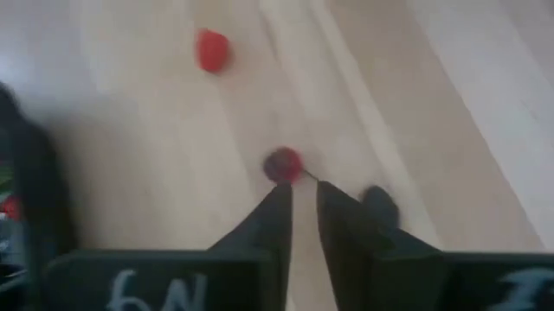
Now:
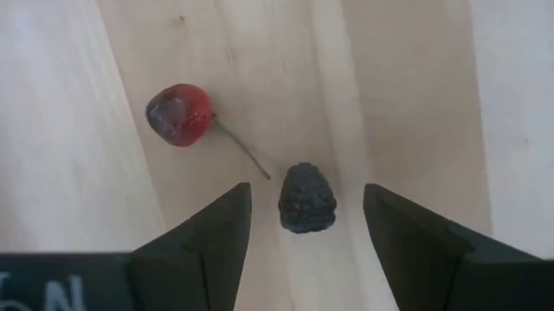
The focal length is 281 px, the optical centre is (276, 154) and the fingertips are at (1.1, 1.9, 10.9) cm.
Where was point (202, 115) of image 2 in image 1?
[295, 163]
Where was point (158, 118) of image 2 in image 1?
[271, 167]
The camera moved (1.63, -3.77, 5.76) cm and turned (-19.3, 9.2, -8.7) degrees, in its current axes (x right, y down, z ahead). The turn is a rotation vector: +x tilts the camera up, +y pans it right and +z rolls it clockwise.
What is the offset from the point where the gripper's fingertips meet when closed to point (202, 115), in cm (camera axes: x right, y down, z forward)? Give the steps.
Match in image 1: (295, 163)
Lens distortion: small
Corrected for the turn = (295, 163) rotated by (19.3, -9.2, 8.7) degrees = (255, 65)
Parallax in x = 255 − 202 = 53 px
Pixels from centre = 255 − 276 = -21 px
Depth = (focal length × move right − pixels from centre × move ahead) ÷ parallax = (281 × 1.63 − (-21) × 5.76) ÷ 53 = (458.03 − (-120.96)) ÷ 53 = 578.99 ÷ 53 = 10.9 cm
Right of the camera = (x − centre x) × depth ÷ focal length = (202 − 276) × 10.9 ÷ 281 = -2.9 cm
Down from the camera = (y − centre y) × depth ÷ focal length = (115 − 154) × 10.9 ÷ 281 = -1.5 cm
From the fingertips = (right, down, depth) − fingertips = (-2.9, -1.5, 10.9) − (1.1, 1.9, 10.9) = (-4.0, -3.4, 0.0) cm
Between the fingers? no
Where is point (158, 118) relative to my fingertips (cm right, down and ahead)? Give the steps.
Match in image 1: (271, 167)
Lens distortion: small
Corrected for the turn = (271, 167) rotated by (19.3, -9.2, 8.7) degrees = (229, 65)
Parallax in x = 229 − 158 = 71 px
Pixels from centre = 229 − 276 = -47 px
Depth = (focal length × move right − pixels from centre × move ahead) ÷ parallax = (281 × 1.63 − (-47) × 5.76) ÷ 71 = (458.03 − (-270.72)) ÷ 71 = 728.75 ÷ 71 = 10.3 cm
Right of the camera = (x − centre x) × depth ÷ focal length = (158 − 276) × 10.3 ÷ 281 = -4.3 cm
Down from the camera = (y − centre y) × depth ÷ focal length = (118 − 154) × 10.3 ÷ 281 = -1.3 cm
From the fingertips = (right, down, depth) − fingertips = (-4.3, -1.3, 10.3) − (1.1, 1.9, 10.9) = (-5.4, -3.2, -0.6) cm
Between the fingers? no
